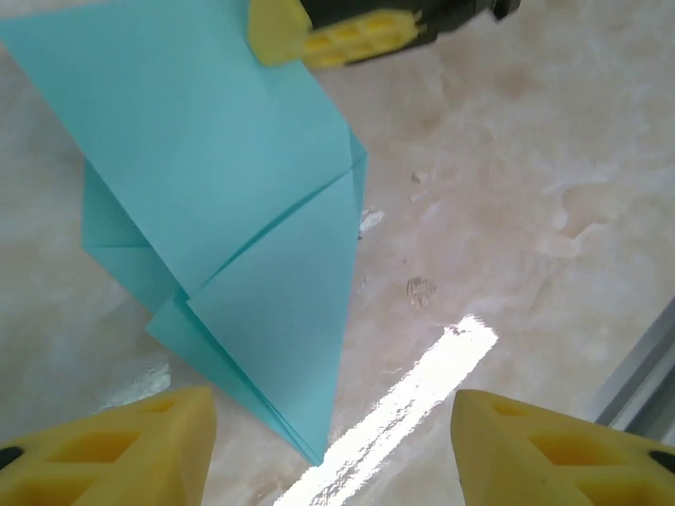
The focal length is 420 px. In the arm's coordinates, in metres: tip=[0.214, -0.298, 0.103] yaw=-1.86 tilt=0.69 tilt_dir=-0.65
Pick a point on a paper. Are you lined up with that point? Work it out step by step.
Paper: at (226, 168)
Where the gripper would land, going straight down: (279, 375)
Error right in the picture: about -0.026 m
Error up in the picture: about 0.080 m
Picture right, in the arm's axes = (cos(yaw), sin(yaw)) = (cos(-1.86), sin(-1.86)) = (-0.285, -0.958)
Picture up, in the arm's axes = (-sin(yaw), cos(yaw)) = (0.958, -0.285)
Move = error right * picture right + error up * picture up = -0.026 * (-0.285, -0.958) + 0.080 * (0.958, -0.285) = (0.084, 0.002) m
Target = tip + move = (0.214, -0.298) + (0.084, 0.002) = (0.298, -0.296) m
Distance to move = sqrt(0.084^2 + 0.002^2) = 0.084 m
Lined up (within 0.02 m)? 0.084 >= 0.02, so no
